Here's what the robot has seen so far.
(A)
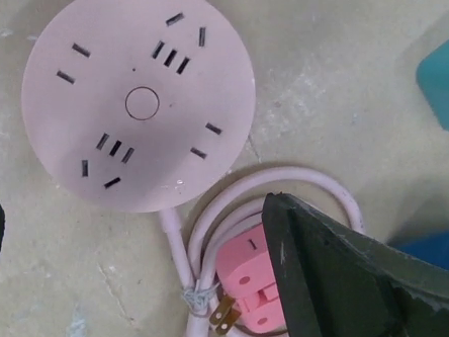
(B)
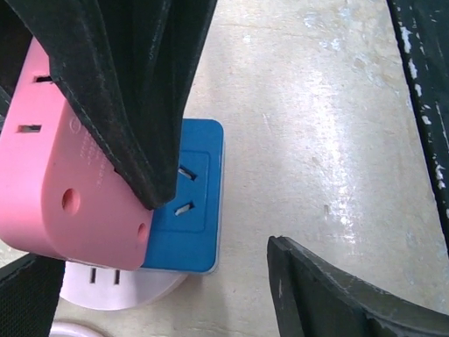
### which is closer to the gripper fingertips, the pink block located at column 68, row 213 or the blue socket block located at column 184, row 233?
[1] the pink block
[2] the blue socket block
[2]

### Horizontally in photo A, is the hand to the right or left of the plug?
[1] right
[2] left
[2]

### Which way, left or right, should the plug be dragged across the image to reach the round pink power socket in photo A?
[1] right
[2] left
[2]

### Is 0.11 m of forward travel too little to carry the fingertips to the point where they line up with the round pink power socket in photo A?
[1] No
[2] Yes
[1]

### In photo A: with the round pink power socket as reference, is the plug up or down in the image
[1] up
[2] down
[2]

